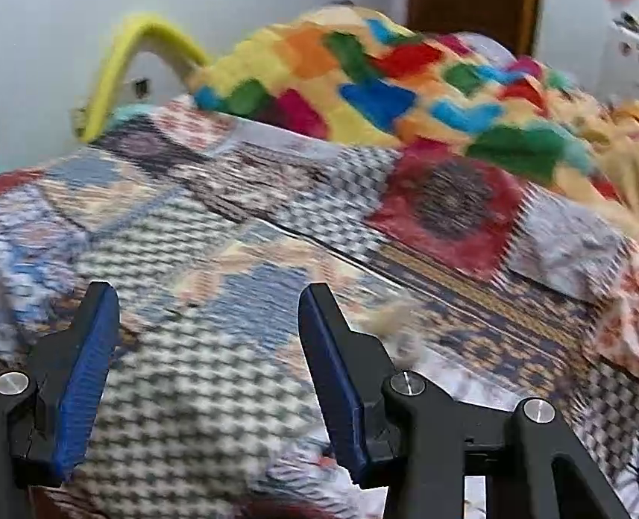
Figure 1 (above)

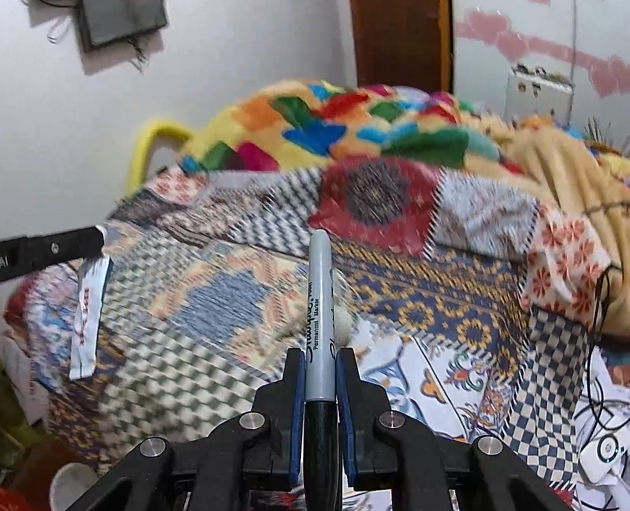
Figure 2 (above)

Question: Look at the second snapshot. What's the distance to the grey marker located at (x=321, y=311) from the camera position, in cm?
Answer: 13.5

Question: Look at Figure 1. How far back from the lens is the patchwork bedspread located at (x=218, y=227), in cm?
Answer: 61.8

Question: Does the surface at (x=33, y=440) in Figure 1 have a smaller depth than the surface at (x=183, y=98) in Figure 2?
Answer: Yes

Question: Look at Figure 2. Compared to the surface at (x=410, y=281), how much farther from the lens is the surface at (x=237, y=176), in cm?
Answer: 33.7

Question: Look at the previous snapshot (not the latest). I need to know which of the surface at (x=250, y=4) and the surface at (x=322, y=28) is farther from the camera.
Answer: surface at (x=250, y=4)

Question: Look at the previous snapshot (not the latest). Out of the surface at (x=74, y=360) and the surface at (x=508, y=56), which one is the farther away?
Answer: surface at (x=508, y=56)

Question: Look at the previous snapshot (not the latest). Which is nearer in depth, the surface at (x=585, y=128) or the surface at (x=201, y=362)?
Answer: surface at (x=201, y=362)

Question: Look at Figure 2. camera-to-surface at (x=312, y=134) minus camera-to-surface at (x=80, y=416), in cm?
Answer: 41.8

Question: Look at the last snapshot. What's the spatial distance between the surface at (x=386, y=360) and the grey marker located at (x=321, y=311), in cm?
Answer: 21.1

